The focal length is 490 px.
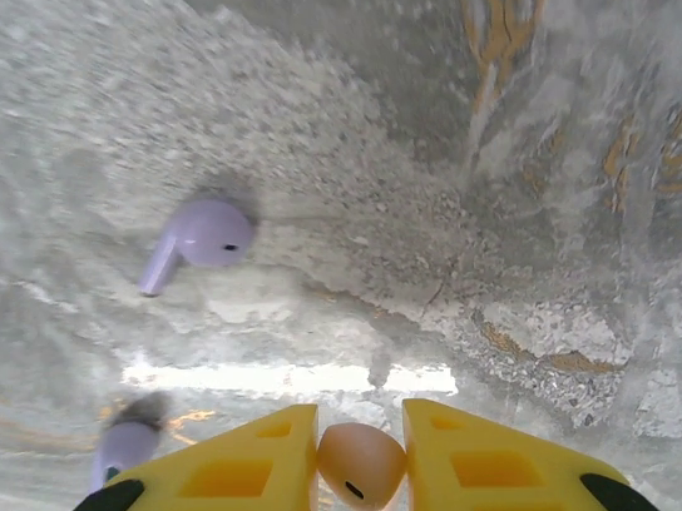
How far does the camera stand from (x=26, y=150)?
0.117 m

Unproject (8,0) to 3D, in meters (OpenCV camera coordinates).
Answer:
(-0.073, -0.056, 0.107)

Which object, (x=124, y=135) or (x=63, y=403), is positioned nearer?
(x=124, y=135)

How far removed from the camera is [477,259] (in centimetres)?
11.4

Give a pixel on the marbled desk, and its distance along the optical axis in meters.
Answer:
(554, 89), 0.102 meters

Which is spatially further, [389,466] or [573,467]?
[389,466]

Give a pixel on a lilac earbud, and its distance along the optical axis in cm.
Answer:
[197, 239], 10.9 cm

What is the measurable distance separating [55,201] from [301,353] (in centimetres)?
7.1

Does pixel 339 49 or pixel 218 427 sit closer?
pixel 339 49

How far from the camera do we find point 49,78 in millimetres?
112

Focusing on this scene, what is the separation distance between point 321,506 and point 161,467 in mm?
84

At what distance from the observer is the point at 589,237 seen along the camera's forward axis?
0.362 feet

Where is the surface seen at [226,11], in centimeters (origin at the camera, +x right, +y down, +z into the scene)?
(-2.5, -5.2, 10.4)

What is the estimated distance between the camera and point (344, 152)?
0.361 feet

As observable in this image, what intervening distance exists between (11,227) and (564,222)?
0.134 meters

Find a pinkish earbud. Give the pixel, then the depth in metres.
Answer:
[361, 465], 0.084 metres

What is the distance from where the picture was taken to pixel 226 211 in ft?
0.362

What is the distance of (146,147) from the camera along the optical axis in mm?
114

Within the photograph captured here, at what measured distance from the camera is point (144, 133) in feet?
0.371

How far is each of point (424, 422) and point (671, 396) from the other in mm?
80
